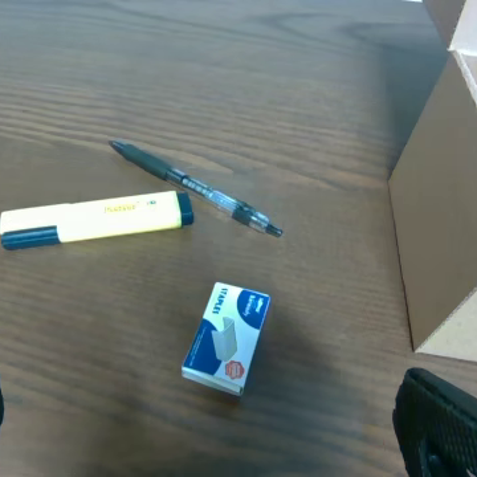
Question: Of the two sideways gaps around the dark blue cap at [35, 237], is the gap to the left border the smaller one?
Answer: yes

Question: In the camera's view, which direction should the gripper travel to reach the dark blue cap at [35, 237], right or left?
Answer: left

